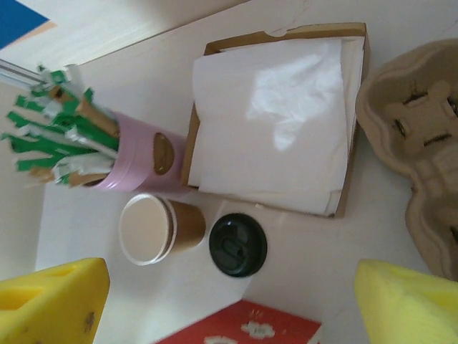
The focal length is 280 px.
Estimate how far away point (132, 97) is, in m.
0.560
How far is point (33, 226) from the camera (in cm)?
73.6
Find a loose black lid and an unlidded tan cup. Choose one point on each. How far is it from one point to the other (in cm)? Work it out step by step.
Loose black lid: at (238, 244), depth: about 37.4 cm
Unlidded tan cup: at (162, 228), depth: about 34.1 cm
Difference in the image plane: about 9.8 cm
Depth difference = 37.4 - 34.1 = 3.3 cm
Total distance = sqrt(difference in the image plane^2 + depth difference^2) = sqrt(9.8^2 + 3.3^2) = 10.3 cm
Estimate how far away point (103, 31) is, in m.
0.549
